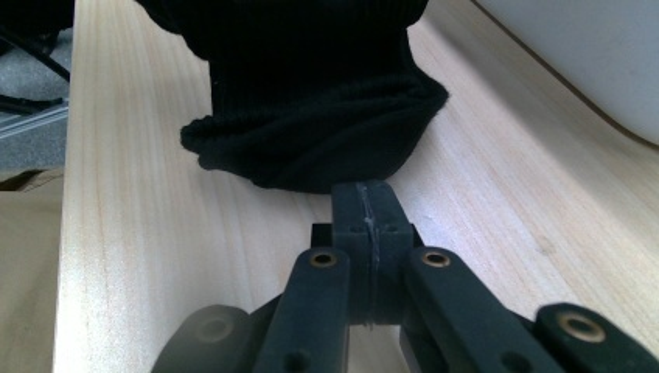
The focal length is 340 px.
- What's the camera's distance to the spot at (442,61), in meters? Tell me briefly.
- The depth of the spot at (442,61) is 0.153 meters.
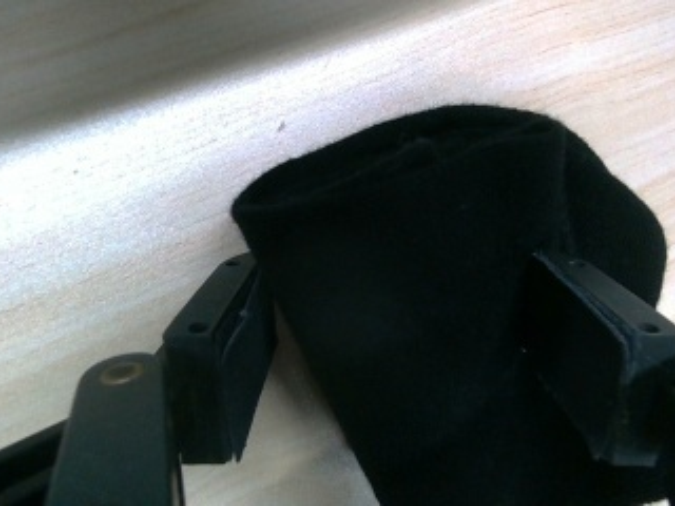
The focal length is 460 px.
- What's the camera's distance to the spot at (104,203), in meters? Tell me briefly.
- The depth of the spot at (104,203) is 0.100 meters.
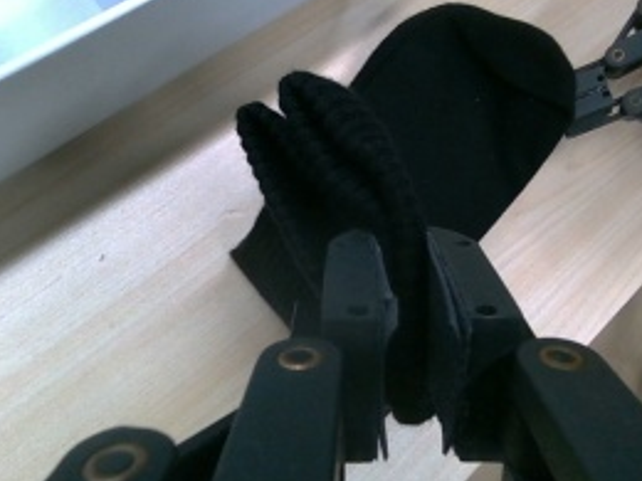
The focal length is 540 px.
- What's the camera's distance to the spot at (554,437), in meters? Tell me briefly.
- The depth of the spot at (554,437) is 0.058 meters.
